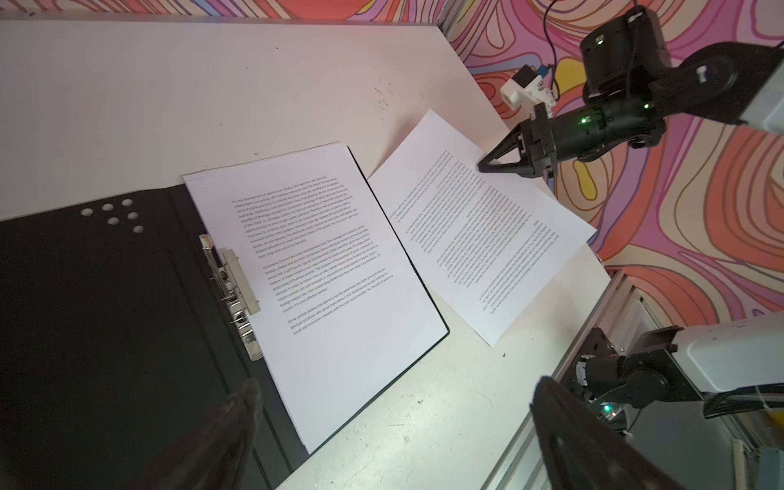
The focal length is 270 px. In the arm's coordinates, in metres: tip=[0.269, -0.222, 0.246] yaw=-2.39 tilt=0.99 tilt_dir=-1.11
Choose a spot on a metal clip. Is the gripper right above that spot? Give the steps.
Metal clip: pixel (233, 288)
Where the gripper would land: (301, 393)
Error right in the image ≈ -0.083 m
Error up in the image ≈ 0.094 m
Image right, in the arm's axes = (cos(yaw), sin(yaw)) = (cos(-2.39), sin(-2.39)) = (-0.731, -0.683)
Image up, in the arm's axes = (-sin(yaw), cos(yaw)) = (0.683, -0.731)
Move = error right * image right + error up * image up = -0.083 * (-0.731, -0.683) + 0.094 * (0.683, -0.731) = (0.125, -0.012) m
Target = tip + move = (0.269, -0.222) + (0.125, -0.012) = (0.394, -0.234) m
Length of the move = sqrt(0.125^2 + (-0.012)^2) = 0.126 m
Lined up (within 0.02 m)? 0.126 >= 0.02, so no
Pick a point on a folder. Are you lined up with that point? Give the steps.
Folder: pixel (106, 317)
Where the gripper would land: (301, 393)
Error right in the image ≈ -0.175 m
Error up in the image ≈ 0.058 m
Image right, in the arm's axes = (cos(yaw), sin(yaw)) = (cos(-2.39), sin(-2.39)) = (-0.731, -0.683)
Image up, in the arm's axes = (-sin(yaw), cos(yaw)) = (0.683, -0.731)
Move = error right * image right + error up * image up = -0.175 * (-0.731, -0.683) + 0.058 * (0.683, -0.731) = (0.168, 0.077) m
Target = tip + move = (0.269, -0.222) + (0.168, 0.077) = (0.437, -0.145) m
Length of the move = sqrt(0.168^2 + 0.077^2) = 0.185 m
Lined up (within 0.02 m)? 0.185 >= 0.02, so no
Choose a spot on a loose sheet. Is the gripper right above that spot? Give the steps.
Loose sheet: pixel (479, 237)
Where the gripper would land: (301, 393)
Error right in the image ≈ 0.236 m
Error up in the image ≈ 0.200 m
Image right, in the arm's axes = (cos(yaw), sin(yaw)) = (cos(-2.39), sin(-2.39)) = (-0.731, -0.683)
Image up, in the arm's axes = (-sin(yaw), cos(yaw)) = (0.683, -0.731)
Move = error right * image right + error up * image up = 0.236 * (-0.731, -0.683) + 0.200 * (0.683, -0.731) = (-0.036, -0.307) m
Target = tip + move = (0.269, -0.222) + (-0.036, -0.307) = (0.233, -0.529) m
Length of the move = sqrt((-0.036)^2 + (-0.307)^2) = 0.309 m
Lined up (within 0.02 m)? 0.309 >= 0.02, so no
